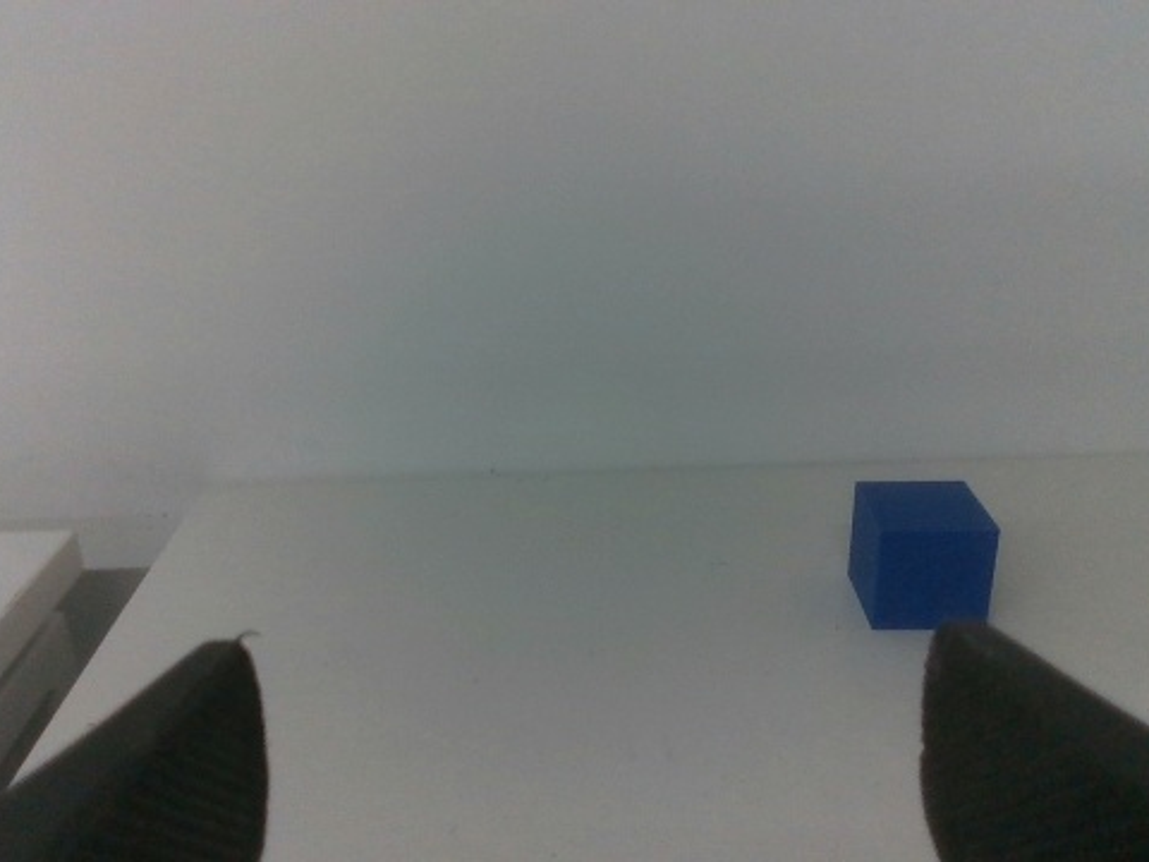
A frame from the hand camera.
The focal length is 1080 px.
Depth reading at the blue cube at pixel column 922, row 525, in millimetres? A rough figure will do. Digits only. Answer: 463
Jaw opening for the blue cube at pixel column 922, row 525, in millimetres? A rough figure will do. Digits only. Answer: 60
